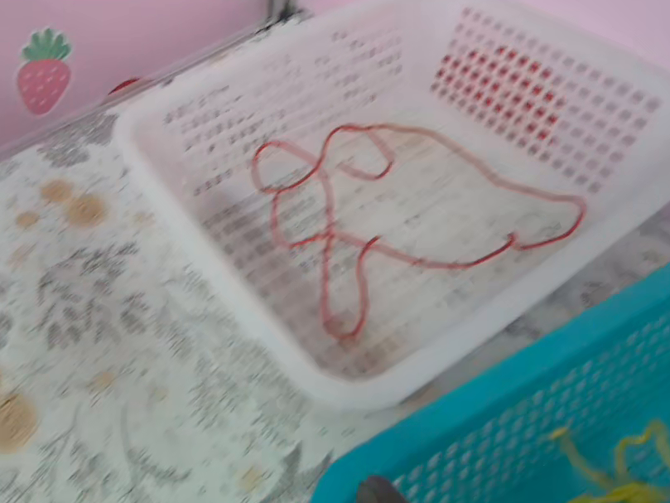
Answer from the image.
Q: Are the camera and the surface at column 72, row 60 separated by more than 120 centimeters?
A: No
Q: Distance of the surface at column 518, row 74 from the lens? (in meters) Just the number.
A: 0.520
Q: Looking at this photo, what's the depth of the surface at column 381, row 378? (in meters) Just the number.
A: 0.285
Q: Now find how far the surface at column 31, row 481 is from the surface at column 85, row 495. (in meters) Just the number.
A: 0.036
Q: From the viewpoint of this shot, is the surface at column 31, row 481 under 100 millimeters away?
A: No
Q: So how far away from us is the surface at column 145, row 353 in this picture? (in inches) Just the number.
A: 15.2
